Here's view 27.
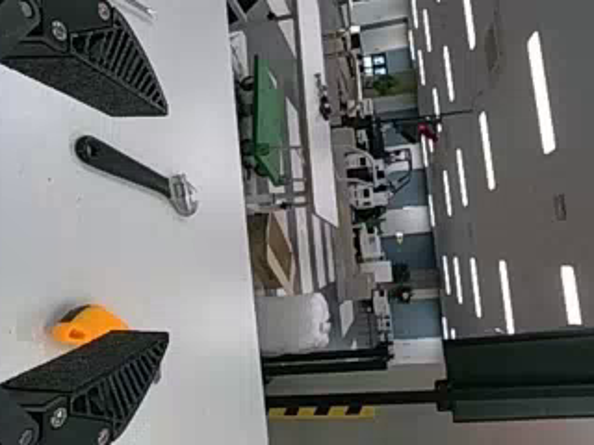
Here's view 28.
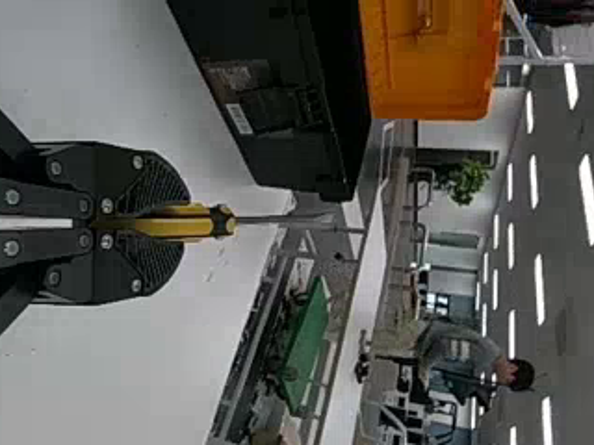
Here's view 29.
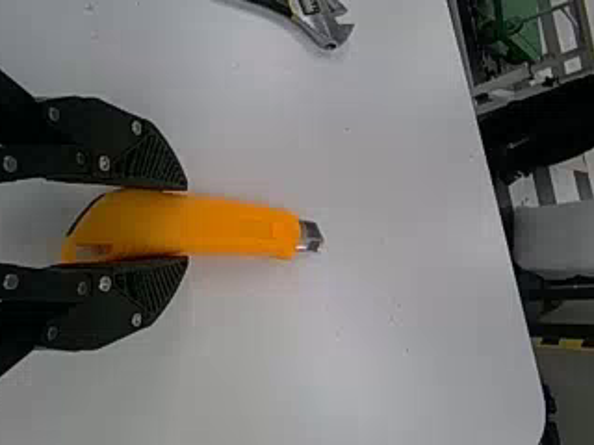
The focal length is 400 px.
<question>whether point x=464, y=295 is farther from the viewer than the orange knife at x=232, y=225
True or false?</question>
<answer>true</answer>
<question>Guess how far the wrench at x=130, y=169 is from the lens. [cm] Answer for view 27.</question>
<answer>38.9 cm</answer>
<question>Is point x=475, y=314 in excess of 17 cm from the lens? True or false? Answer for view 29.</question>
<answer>true</answer>
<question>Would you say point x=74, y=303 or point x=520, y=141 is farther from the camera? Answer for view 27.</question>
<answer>point x=520, y=141</answer>
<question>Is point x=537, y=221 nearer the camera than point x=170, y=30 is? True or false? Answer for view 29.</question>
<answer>false</answer>
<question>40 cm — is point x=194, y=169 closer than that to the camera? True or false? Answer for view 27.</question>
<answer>false</answer>
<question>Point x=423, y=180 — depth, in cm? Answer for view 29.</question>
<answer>36.4 cm</answer>
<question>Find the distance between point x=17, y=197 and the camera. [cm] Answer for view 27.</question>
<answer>28.1 cm</answer>
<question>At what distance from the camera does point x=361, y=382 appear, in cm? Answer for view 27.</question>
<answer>257.5 cm</answer>
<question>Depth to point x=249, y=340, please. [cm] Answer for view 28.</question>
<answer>229.0 cm</answer>
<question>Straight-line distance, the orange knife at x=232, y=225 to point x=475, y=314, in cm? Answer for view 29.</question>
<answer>28.8 cm</answer>
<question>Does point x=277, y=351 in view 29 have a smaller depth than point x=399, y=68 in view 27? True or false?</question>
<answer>true</answer>
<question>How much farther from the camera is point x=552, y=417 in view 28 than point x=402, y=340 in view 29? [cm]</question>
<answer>500.0 cm</answer>
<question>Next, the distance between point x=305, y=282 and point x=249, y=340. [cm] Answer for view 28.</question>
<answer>103.7 cm</answer>
